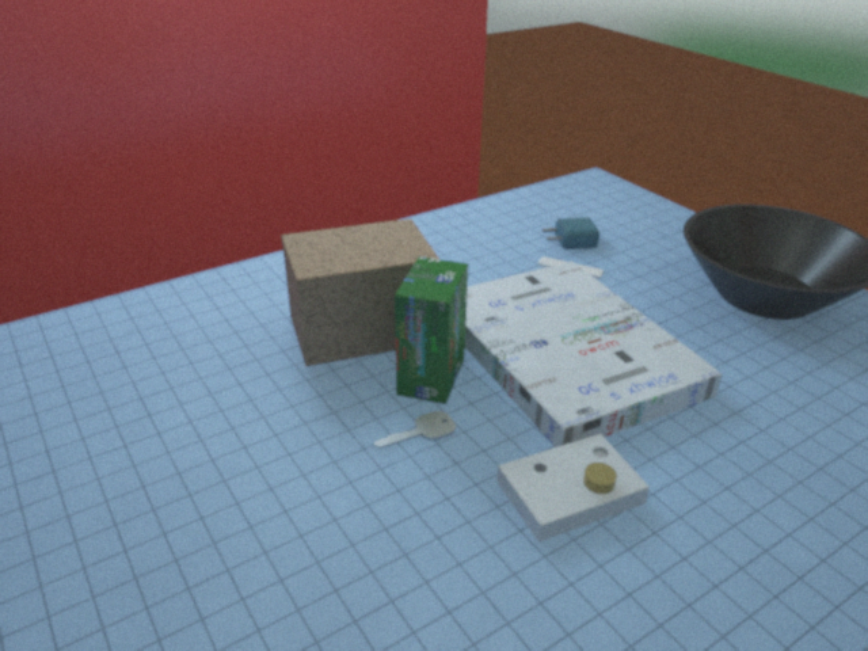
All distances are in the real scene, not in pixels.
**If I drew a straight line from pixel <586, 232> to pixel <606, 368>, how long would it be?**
approx. 23 cm

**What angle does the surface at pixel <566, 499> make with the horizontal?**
approx. 0°

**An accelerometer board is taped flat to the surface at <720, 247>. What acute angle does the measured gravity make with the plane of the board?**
approx. 39°

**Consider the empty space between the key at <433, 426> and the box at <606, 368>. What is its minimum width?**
approx. 5 cm

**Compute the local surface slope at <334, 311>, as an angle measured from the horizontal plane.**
approx. 90°

